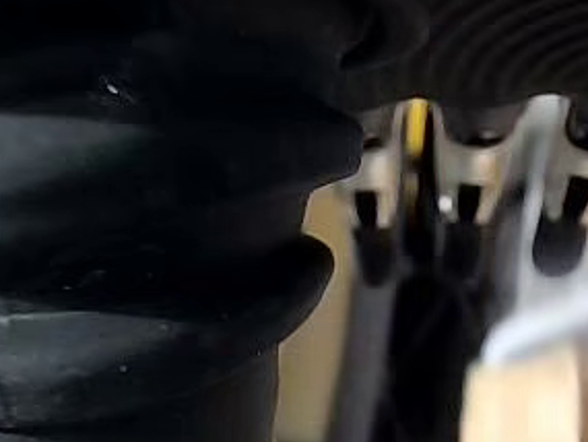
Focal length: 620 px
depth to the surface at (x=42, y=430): 67 mm
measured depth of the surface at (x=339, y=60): 70 mm
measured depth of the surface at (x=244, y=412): 75 mm
